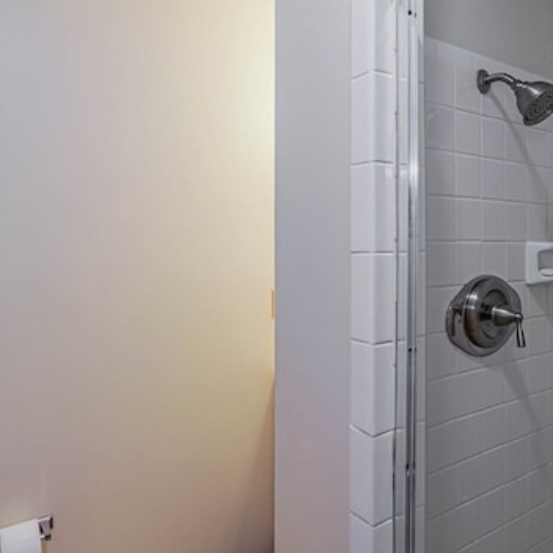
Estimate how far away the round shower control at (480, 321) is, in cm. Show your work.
Edges: (485, 274), (485, 357)
Actual size ≈ 17.2 cm
Apparent size = 357 − 274 = 83 px
Focal length ≈ 480 px
Distance = focal length × actual size ÷ apparent size = 480 × 17.2 ÷ 83 = 99.5 cm
